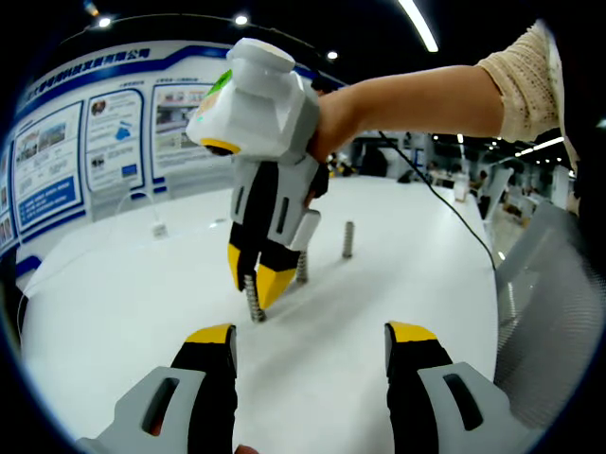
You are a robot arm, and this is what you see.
From the lens, the spot at pixel (x=340, y=137) is about 5.7 inches away.
The camera sees the spot at pixel (x=201, y=87) at a depth of 60.6 inches.
In this image, the depth of the spot at pixel (x=223, y=218) is roughly 20.6 inches.
Of the held spring at (x=253, y=301) and the spot at pixel (x=362, y=397), the more remote from the camera is the held spring at (x=253, y=301).
The distance between the lens and the spot at pixel (x=270, y=86) is 3.5 inches.
